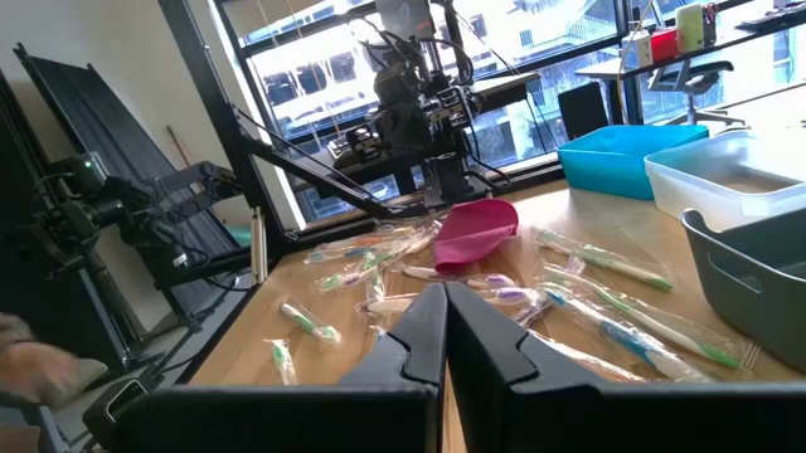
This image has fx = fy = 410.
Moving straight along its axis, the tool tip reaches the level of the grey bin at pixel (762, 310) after one hundred thirty-one millimetres.
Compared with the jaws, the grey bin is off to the right.
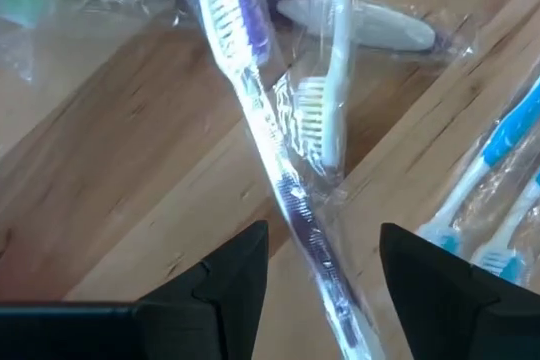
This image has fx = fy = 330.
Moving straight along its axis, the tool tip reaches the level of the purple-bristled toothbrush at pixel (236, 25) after five millimetres.
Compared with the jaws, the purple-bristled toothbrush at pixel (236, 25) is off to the left.
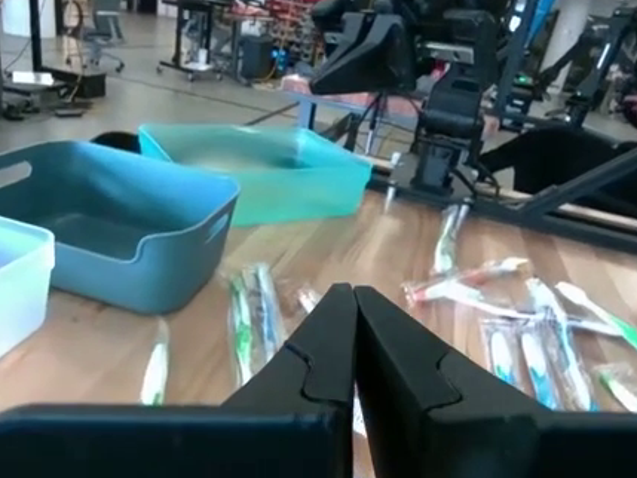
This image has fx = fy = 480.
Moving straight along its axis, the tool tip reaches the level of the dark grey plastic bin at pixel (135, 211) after three hundred sixty-eight millimetres.
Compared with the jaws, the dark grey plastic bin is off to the left.
